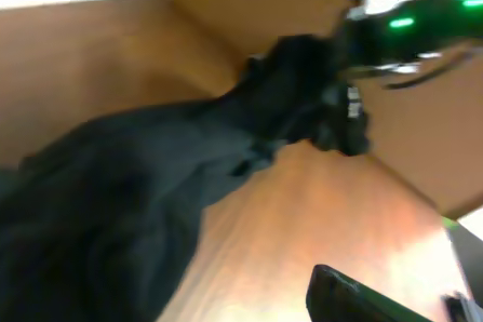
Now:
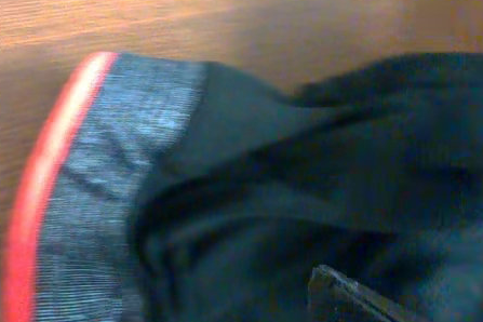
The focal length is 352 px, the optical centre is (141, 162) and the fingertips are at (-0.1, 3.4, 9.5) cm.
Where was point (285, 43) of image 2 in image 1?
[7, 132]
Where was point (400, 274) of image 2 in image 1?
[116, 248]
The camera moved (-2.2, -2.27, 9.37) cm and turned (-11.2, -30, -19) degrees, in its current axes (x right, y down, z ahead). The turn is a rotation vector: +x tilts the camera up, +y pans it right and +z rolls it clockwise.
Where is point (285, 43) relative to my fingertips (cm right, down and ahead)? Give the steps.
Same point in image 1: (7, 132)
Lens distortion: small
With the camera's turn undone = (7, 132) rotated by (11.2, 30, 19) degrees = (222, 52)
Parallax in x = 222 - 285 = -63 px
Pixels from centre = 222 - 141 = 81 px
Depth = (focal length * move right - pixels from centre * move ahead) / parallax = (352 * (-2.2) - 81 * 9.37) / (-63) = (-774.4 - 758.97) / (-63) = -1533.37 / (-63) = 24.3 cm
Right of the camera = (x - centre x) * depth / focal length = (285 - 141) * 24.3 / 352 = 9.9 cm
Down from the camera = (y - centre y) * depth / focal length = (43 - 162) * 24.3 / 352 = -8.2 cm
From the fingertips = (right, down, depth) - fingertips = (9.9, -8.2, 24.3) - (-0.1, 3.4, 9.5) = (10.0, -11.6, 14.8) cm
Is that point where the fingertips would close? no
